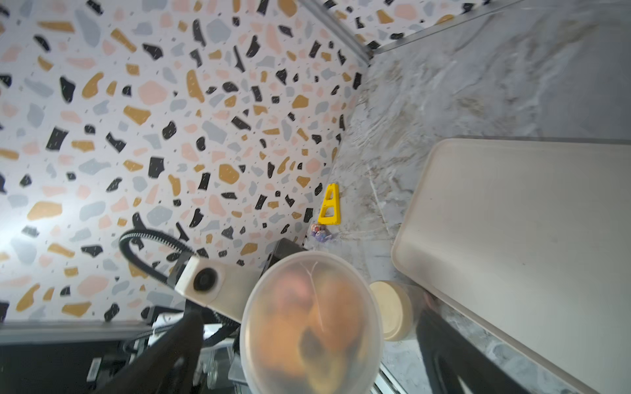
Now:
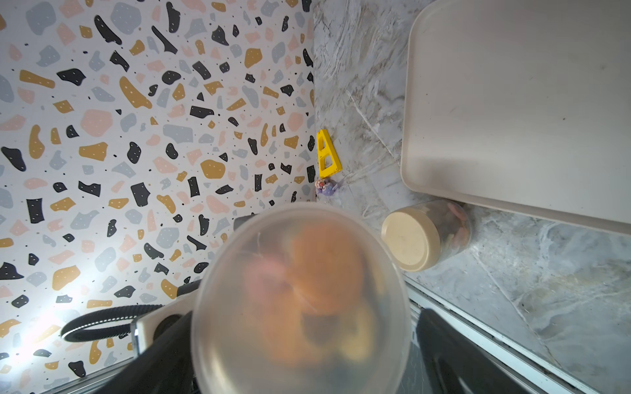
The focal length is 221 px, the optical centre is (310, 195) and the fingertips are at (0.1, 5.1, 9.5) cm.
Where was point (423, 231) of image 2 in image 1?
[401, 308]
